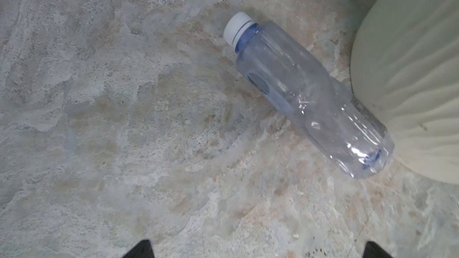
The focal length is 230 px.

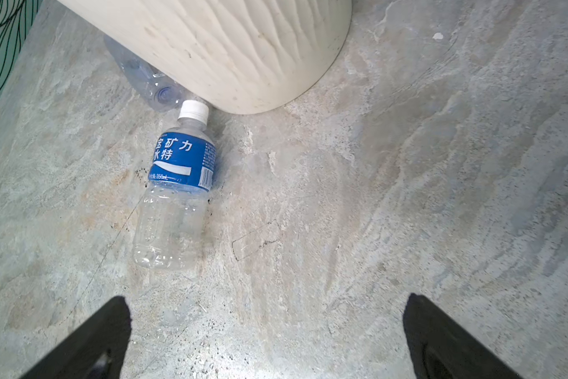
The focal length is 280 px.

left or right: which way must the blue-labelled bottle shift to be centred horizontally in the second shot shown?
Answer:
Right.
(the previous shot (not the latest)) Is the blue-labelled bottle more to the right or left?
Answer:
Right.
